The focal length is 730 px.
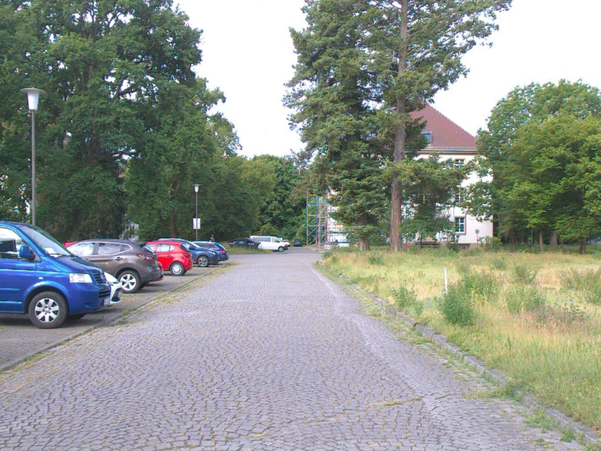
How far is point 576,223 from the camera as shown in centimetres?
5814

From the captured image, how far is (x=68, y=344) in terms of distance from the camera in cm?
1212

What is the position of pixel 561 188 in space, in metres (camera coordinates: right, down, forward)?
(20.46, -2.76, 56.83)

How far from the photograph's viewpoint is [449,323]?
1208cm

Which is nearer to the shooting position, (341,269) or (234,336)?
(234,336)

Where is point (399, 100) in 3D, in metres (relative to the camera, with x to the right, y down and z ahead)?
(6.89, -8.30, 51.09)

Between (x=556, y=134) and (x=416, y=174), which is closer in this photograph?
(x=416, y=174)

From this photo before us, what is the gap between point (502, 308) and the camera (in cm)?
1390

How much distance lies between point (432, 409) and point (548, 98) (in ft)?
252

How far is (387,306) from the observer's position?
56.3ft

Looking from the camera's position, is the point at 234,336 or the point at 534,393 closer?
the point at 534,393

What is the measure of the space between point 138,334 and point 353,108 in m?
45.1

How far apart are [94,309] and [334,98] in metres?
42.6

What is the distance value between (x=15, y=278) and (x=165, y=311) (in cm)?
424

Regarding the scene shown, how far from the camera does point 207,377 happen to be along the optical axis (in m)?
8.28

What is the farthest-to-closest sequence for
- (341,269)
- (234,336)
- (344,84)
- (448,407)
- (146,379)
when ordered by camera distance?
(344,84), (341,269), (234,336), (146,379), (448,407)

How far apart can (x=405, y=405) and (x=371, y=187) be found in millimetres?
48525

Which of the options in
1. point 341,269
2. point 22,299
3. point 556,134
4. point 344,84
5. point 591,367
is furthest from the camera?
point 556,134

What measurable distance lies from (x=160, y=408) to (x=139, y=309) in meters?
11.7

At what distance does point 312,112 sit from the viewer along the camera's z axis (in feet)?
179

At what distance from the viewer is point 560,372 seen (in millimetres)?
7277

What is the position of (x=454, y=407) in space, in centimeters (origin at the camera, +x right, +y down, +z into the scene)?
(147, 166, 693)

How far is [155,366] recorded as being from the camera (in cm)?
913
